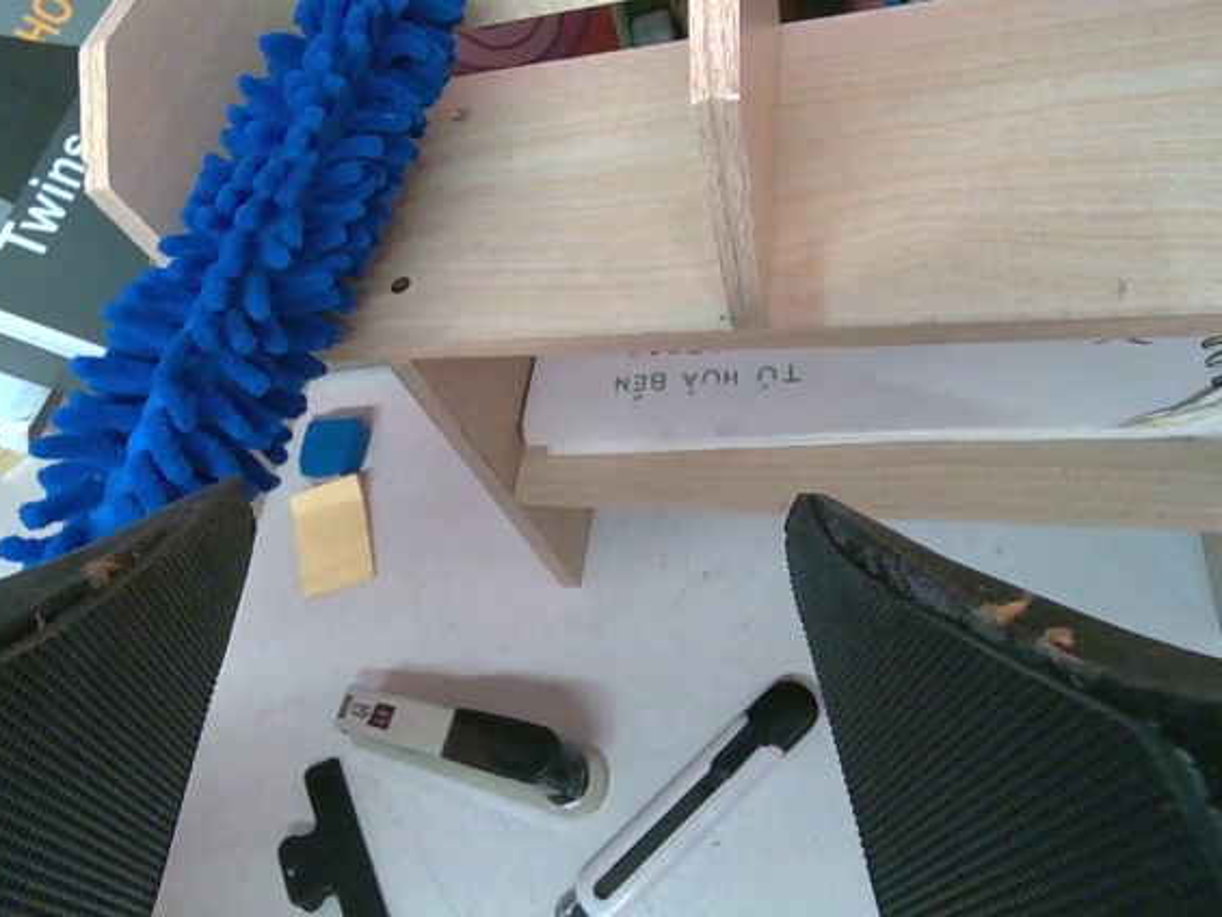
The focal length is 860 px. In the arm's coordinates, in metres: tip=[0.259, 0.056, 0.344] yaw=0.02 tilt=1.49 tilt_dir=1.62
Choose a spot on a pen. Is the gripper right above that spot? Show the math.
Pen: pixel (729, 766)
Going straight down, the gripper lands at: (750, 823)
Gap right in the image ≈ -0.006 m
Gap up in the image ≈ 0.024 m
Image right, in the arm's axes = (cos(yaw), sin(yaw)) = (cos(0.02), sin(0.02)) = (1.000, 0.020)
Image up, in the arm's axes = (-sin(yaw), cos(yaw)) = (-0.020, 1.000)
Move = gap right · image right + gap up · image up = -0.006 · (1.000, 0.020) + 0.024 · (-0.020, 1.000) = (-0.006, 0.024) m
New position = tip + move = (0.259, 0.056) + (-0.006, 0.024) = (0.253, 0.080) m
Length of the move = √((-0.006)² + 0.024²) = 0.025 m
Lined up (within 0.02 m)? 0.025 ≥ 0.02, so no
